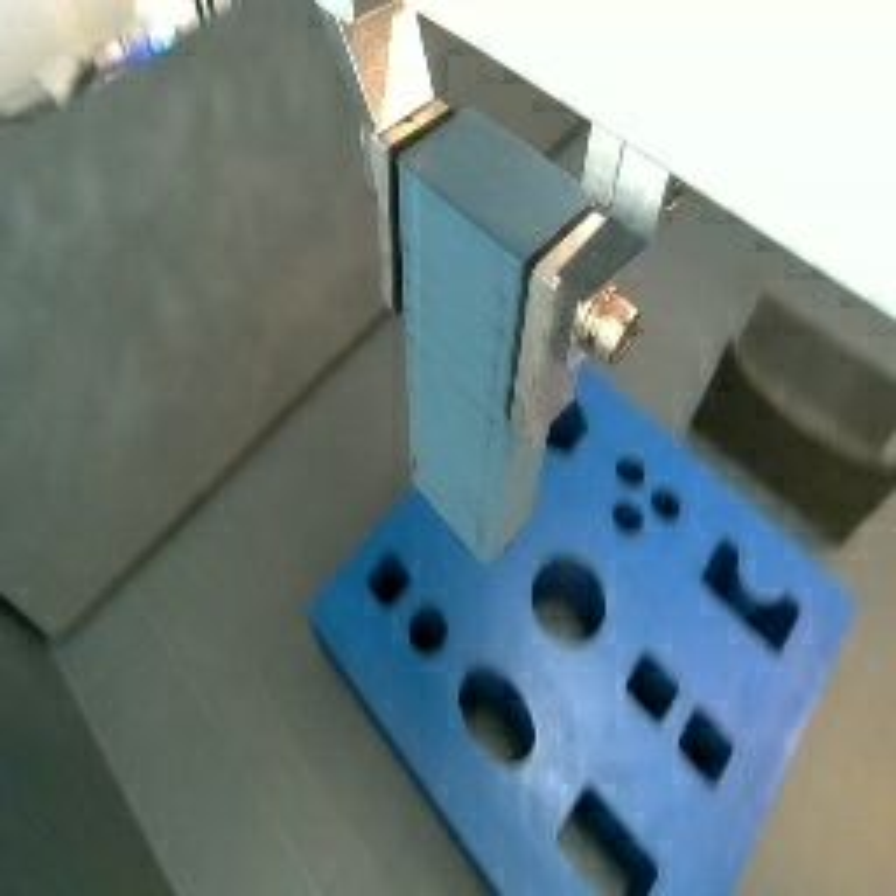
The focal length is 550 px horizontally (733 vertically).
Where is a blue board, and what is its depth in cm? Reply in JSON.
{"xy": [649, 659], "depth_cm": 30.4}
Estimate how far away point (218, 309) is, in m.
0.398
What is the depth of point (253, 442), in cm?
41.9
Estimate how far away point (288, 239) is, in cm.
42.4
